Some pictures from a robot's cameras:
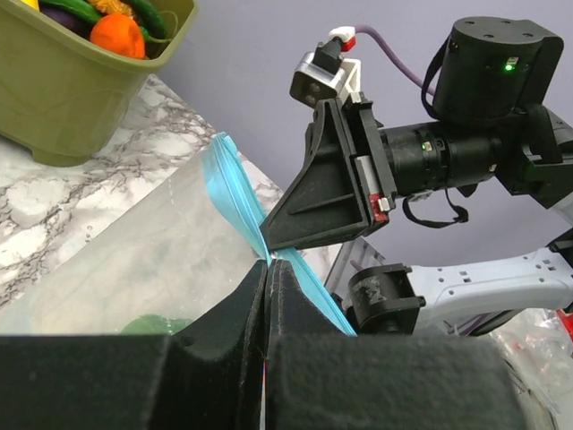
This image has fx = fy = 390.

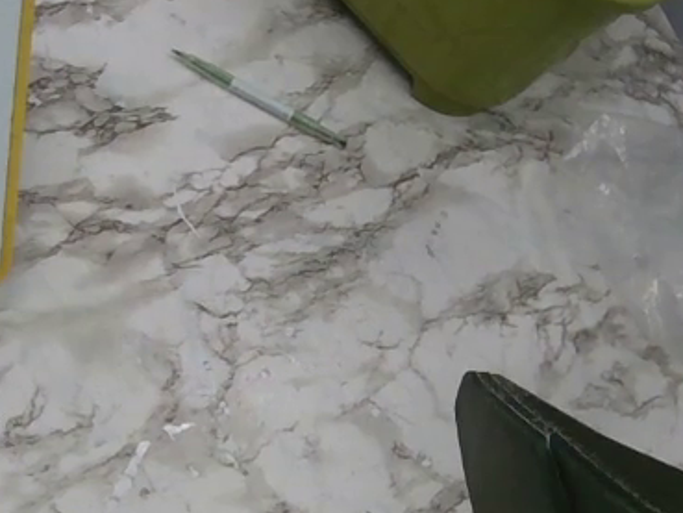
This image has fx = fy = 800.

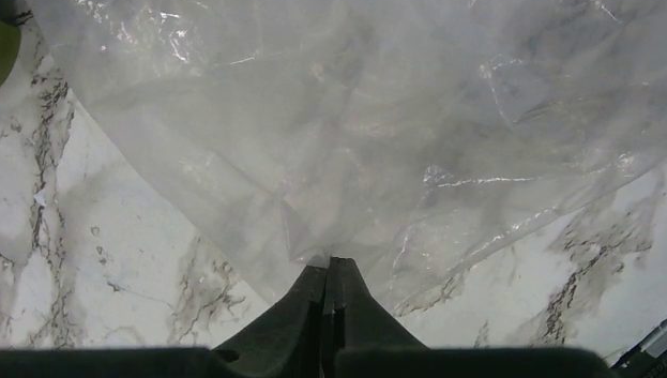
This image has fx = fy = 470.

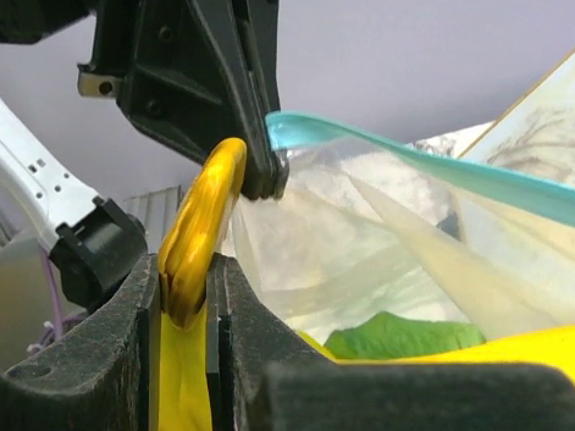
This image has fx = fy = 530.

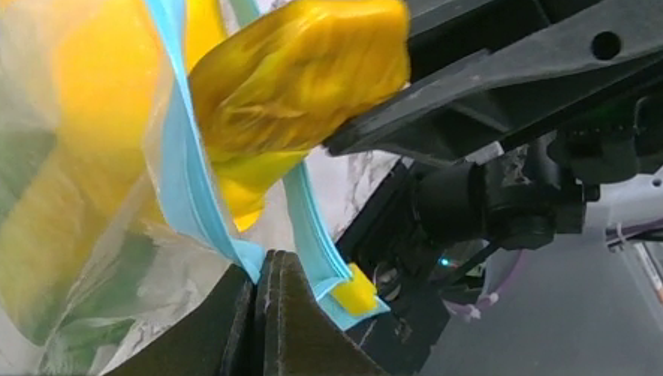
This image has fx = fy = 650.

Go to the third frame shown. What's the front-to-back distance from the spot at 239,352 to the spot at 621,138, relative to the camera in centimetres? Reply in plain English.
Just about 12.8 centimetres.

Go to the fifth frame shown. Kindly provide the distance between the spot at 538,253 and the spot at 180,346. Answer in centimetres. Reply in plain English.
Around 64.1 centimetres, point to point.

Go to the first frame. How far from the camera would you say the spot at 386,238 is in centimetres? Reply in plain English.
Looks like 77.4 centimetres.

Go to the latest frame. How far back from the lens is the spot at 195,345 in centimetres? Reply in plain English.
Estimated at 9.0 centimetres.

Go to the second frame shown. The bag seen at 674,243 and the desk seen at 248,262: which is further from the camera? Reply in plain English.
That's the bag.

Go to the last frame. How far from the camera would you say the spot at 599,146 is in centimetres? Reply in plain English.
32.4 centimetres or so.

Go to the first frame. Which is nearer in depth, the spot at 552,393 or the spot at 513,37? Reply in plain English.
I'd say the spot at 513,37.

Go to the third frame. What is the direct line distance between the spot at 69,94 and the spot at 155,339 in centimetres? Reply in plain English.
Straight line: 15.0 centimetres.

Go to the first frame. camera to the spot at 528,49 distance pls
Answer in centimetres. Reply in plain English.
Estimated at 24.1 centimetres.

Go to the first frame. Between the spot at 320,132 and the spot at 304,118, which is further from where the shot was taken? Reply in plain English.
Probably the spot at 304,118.

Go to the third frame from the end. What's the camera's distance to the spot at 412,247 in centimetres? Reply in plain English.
The spot at 412,247 sits about 23.7 centimetres away.

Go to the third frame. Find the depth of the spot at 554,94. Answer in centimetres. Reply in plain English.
20.5 centimetres or so.

